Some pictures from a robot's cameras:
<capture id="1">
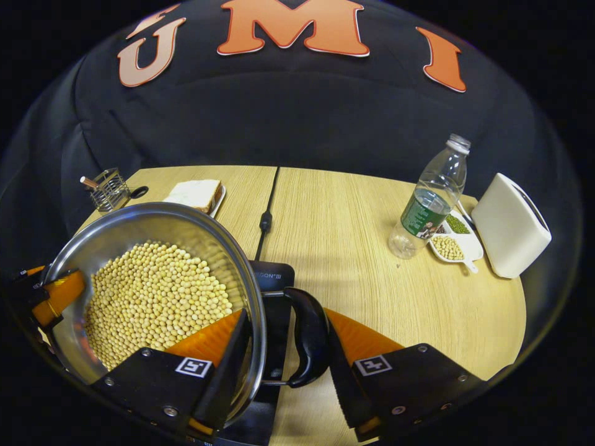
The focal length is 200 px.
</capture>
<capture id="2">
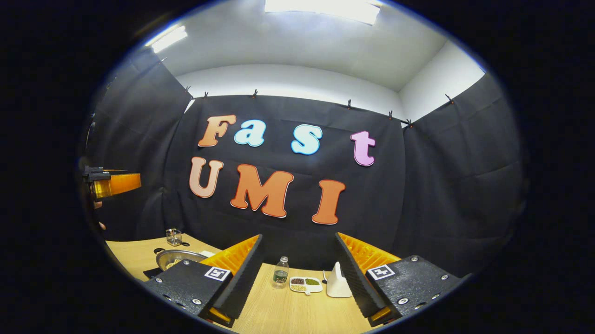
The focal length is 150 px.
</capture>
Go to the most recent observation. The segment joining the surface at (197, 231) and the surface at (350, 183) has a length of 111.9 centimetres.
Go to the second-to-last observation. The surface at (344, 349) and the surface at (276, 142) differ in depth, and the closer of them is the surface at (344, 349).
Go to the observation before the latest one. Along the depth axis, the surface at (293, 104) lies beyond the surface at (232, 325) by 28.0 centimetres.
